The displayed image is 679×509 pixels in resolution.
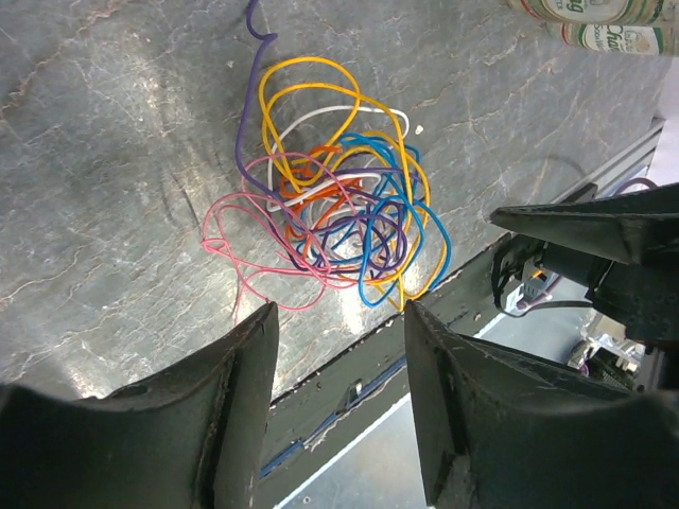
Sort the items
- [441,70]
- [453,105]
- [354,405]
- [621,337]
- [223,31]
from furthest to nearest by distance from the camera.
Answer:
[621,337] → [354,405] → [453,105] → [441,70] → [223,31]

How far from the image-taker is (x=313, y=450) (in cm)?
35.2

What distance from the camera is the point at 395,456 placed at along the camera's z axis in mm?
476

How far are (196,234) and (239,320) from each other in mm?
64

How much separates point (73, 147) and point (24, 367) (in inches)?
3.88

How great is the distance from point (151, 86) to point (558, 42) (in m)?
0.324

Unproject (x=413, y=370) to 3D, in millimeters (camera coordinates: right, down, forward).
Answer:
(20, 35, 126)

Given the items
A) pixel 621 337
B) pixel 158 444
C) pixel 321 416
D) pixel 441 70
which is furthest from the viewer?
pixel 621 337

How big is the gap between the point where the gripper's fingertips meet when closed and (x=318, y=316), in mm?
143

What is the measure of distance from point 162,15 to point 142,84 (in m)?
0.027

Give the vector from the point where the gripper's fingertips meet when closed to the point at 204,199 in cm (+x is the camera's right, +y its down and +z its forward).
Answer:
(-6.6, -4.6, 5.0)

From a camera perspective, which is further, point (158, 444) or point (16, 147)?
point (16, 147)

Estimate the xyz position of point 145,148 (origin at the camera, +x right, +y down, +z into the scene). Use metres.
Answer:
(-0.084, -0.044, 0.172)

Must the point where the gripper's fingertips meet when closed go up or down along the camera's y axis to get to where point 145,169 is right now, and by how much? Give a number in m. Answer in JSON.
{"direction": "up", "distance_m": 0.056}

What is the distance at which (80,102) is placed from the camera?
5.95 inches

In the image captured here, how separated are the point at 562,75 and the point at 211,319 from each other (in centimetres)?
35.5

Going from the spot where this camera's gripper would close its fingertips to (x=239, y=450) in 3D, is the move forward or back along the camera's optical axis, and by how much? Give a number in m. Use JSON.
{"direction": "back", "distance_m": 0.058}

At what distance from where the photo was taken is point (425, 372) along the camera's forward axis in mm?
107

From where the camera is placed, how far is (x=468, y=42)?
26.9cm

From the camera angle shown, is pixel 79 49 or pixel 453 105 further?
pixel 453 105

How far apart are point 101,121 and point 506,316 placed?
477mm

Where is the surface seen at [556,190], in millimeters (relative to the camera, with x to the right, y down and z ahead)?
(233, -72, 458)

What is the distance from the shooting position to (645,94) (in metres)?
0.510

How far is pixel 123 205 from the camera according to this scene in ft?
0.578

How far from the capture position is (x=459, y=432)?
77mm

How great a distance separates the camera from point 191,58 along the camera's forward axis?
16.9 cm

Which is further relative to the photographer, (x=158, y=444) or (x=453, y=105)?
(x=453, y=105)
